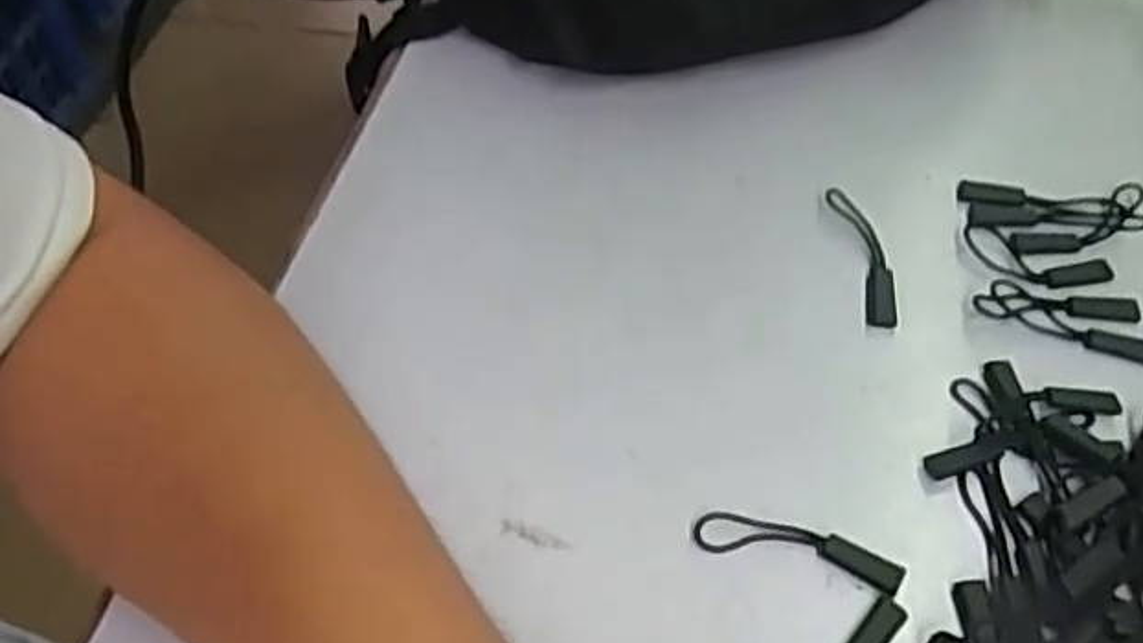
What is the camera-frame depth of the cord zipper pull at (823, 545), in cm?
31.3
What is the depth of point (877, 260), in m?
0.378
